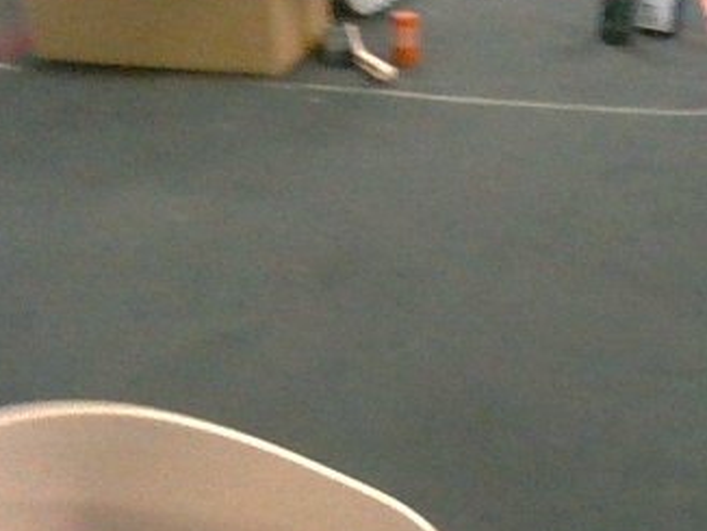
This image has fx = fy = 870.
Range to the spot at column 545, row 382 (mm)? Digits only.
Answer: 719
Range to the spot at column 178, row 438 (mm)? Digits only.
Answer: 262
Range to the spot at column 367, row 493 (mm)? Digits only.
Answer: 250
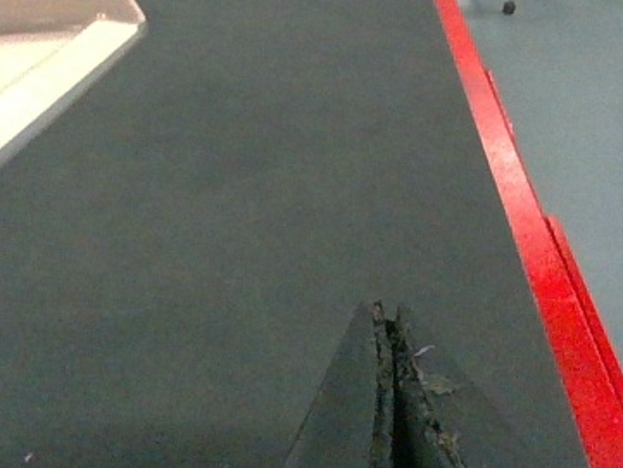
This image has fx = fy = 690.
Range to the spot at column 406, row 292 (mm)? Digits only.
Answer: 464
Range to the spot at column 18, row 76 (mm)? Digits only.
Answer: 274
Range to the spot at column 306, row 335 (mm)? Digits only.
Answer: 432
